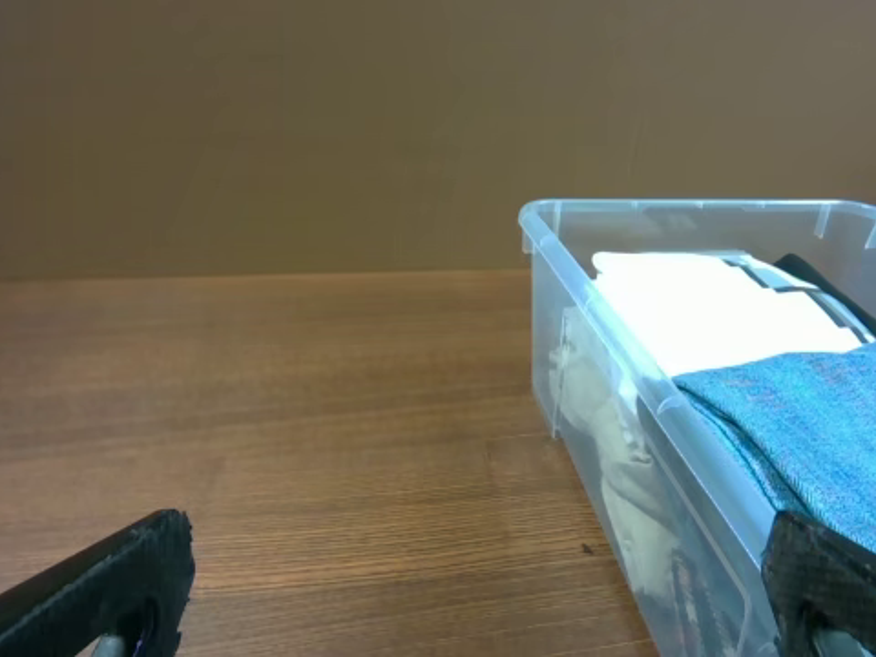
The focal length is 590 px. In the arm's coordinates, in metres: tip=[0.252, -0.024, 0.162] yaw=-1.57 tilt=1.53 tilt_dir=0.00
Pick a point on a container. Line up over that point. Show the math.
Container: pixel (683, 508)
Going straight down, the gripper lands: below the image
Offset right in the image ≈ 0.078 m
Offset up in the image ≈ 0.093 m
Image right, in the arm's axes = (cos(yaw), sin(yaw)) = (cos(-1.57), sin(-1.57)) = (0.001, -1.000)
Image up, in the arm's axes = (-sin(yaw), cos(yaw)) = (1.000, 0.001)
Move = offset right × image right + offset up × image up = 0.078 × (0.001, -1.000) + 0.093 × (1.000, 0.001) = (0.093, -0.078) m
Goal = tip + move = (0.252, -0.024) + (0.093, -0.078) = (0.345, -0.102) m
Distance to move = √(0.093² + (-0.078)²) = 0.121 m
Lined up already (within 0.02 m)? 0.121 ≥ 0.02, so no
